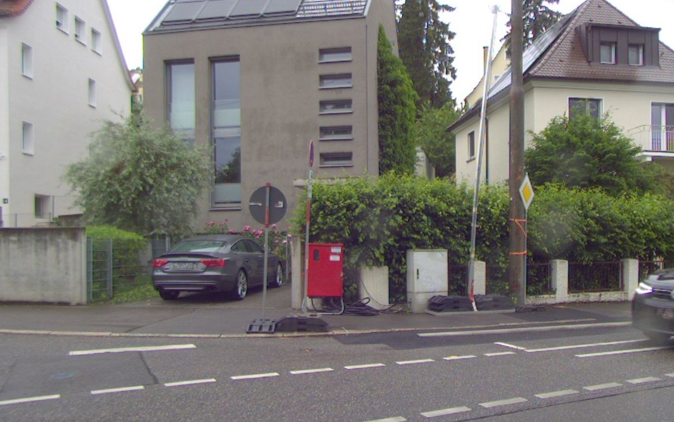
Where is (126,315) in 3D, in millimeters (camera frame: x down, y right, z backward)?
(1716, -3544, -9858)

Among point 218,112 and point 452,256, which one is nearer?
point 452,256

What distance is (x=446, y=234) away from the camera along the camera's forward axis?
11891 millimetres

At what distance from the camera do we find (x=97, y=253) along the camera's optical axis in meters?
12.8

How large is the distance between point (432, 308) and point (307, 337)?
323 centimetres

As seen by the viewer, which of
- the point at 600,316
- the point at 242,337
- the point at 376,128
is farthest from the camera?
the point at 376,128

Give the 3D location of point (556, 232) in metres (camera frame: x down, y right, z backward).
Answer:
(0.48, 5.23, -13.17)

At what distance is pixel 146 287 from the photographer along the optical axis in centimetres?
1373

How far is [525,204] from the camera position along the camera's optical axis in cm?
1273

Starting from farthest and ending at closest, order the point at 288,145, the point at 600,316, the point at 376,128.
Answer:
the point at 376,128, the point at 288,145, the point at 600,316

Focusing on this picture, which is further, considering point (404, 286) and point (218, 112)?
point (218, 112)

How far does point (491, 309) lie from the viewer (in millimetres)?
11128

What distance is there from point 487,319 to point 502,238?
10.2 ft

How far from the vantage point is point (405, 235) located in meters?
11.6

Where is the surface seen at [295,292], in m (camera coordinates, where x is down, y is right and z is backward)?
(1.54, -0.80, -11.28)

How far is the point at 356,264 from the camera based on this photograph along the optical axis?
11.3 meters

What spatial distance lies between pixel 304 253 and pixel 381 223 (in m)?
1.69

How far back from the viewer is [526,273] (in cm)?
1326

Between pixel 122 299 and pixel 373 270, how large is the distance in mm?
5463

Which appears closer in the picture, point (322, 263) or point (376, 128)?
point (322, 263)

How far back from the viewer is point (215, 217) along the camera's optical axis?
1951 centimetres

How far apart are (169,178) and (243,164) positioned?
178 inches

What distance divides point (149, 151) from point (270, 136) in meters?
4.81
